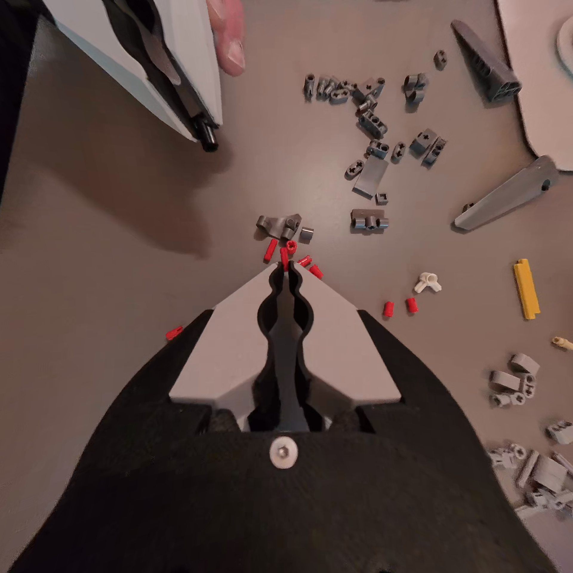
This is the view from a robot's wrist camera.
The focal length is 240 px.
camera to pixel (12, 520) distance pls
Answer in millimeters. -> 127 mm
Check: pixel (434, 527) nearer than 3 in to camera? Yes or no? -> yes
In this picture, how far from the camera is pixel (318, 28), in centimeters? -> 20.3 cm
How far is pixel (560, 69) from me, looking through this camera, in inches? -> 8.2 in
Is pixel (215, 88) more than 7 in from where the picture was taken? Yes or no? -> no
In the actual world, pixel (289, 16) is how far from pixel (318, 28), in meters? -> 0.027 m
